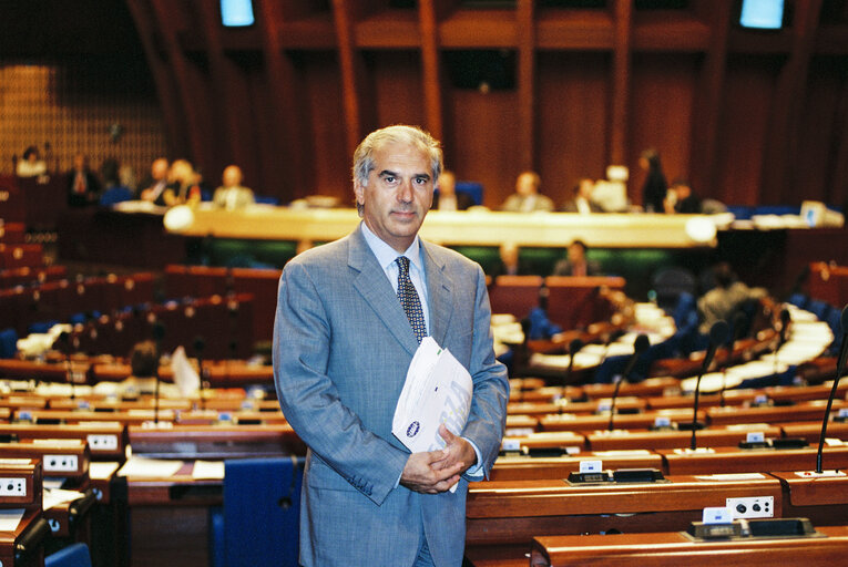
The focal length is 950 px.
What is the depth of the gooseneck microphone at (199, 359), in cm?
443.4
